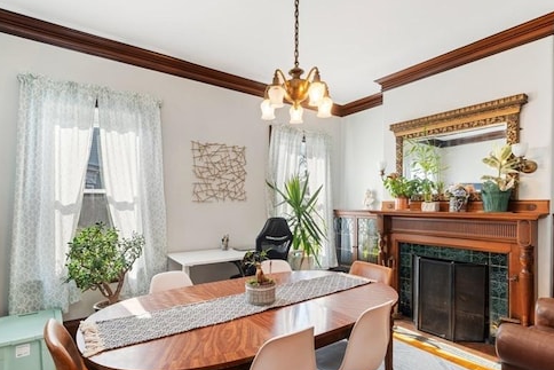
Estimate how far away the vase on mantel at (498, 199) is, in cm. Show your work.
Endpoints: (481, 197), (510, 197)
True span ~ 26.8 cm
Span in the image = 510 - 481 = 29 px
Focal length ~ 320 px
Distance from the camera = focal length * true span / span in the image = 320 * 26.8 / 29 = 295.7 cm
